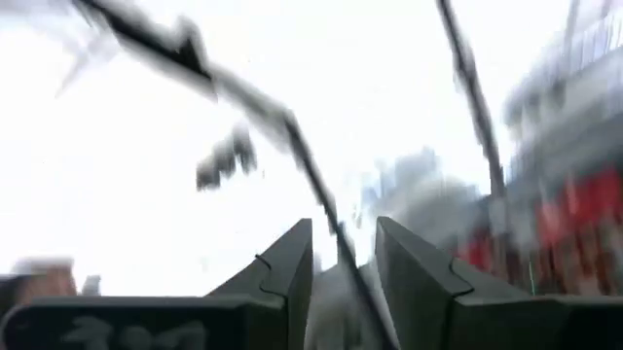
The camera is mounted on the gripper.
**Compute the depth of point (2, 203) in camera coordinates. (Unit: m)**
1.916 m

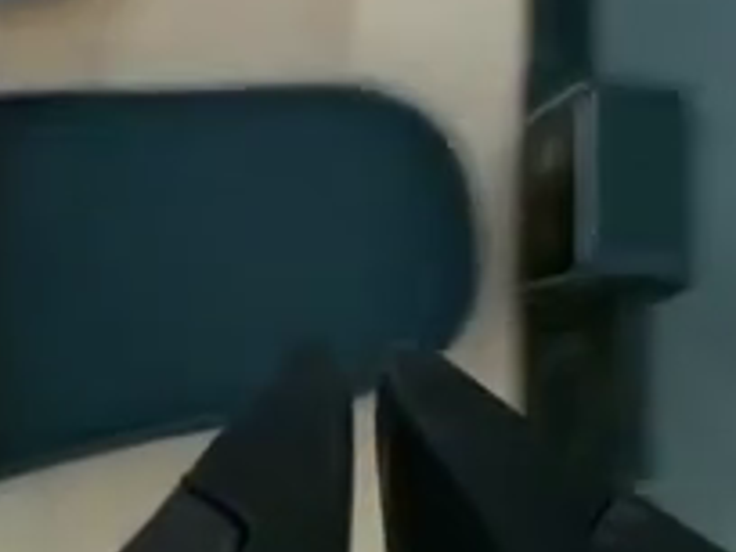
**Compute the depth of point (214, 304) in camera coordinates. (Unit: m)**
0.264 m

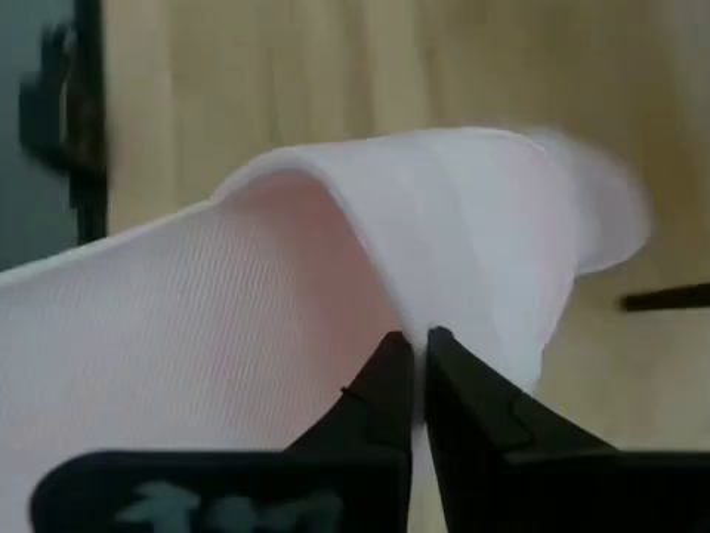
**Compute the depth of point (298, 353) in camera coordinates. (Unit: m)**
0.143 m

